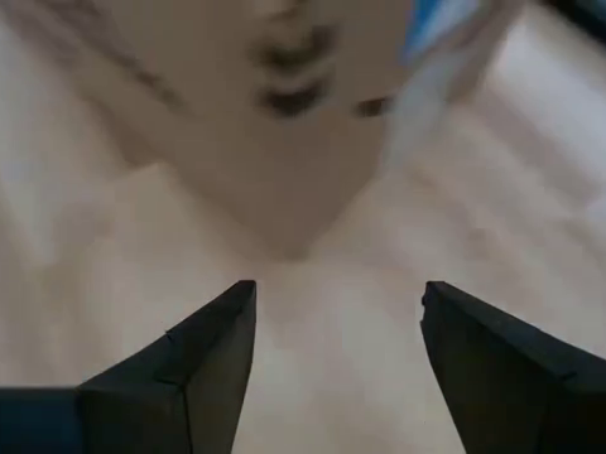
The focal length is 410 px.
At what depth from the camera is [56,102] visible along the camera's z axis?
0.865ft

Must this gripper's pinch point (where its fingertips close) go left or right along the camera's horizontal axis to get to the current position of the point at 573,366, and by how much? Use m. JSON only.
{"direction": "right", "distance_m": 0.031}

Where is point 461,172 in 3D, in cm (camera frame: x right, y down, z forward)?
(10.0, -3.5, 25.9)

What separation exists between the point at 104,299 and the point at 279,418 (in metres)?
0.106

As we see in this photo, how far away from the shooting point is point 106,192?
0.237 m

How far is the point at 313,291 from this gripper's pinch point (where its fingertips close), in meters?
0.111

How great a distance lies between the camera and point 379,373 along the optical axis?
0.661ft

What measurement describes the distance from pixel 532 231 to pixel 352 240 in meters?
0.108

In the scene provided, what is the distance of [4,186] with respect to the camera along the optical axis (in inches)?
9.19

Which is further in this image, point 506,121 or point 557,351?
point 506,121

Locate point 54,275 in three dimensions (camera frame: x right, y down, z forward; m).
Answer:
(-0.130, 0.025, 0.213)

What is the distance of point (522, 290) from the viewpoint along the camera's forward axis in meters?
0.226

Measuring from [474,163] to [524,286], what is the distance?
83 millimetres

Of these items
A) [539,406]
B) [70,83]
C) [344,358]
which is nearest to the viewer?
[539,406]

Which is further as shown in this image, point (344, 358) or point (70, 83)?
point (70, 83)

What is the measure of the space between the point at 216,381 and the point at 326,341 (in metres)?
0.142

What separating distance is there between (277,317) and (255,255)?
0.119ft

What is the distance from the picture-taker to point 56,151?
0.247 meters

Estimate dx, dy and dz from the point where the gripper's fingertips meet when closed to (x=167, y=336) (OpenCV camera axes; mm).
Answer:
(-34, 1, -35)

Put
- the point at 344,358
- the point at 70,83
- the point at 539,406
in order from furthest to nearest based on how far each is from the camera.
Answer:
1. the point at 70,83
2. the point at 344,358
3. the point at 539,406

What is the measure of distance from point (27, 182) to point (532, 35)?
0.374 m

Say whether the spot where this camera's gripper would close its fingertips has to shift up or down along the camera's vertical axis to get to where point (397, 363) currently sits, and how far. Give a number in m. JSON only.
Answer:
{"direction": "down", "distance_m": 0.049}

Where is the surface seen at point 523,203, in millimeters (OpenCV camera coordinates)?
(135, -14, 251)

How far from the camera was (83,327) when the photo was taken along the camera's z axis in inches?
7.96

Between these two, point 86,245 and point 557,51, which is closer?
point 86,245

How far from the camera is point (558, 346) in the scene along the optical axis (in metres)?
0.070

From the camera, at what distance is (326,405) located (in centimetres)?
19.4
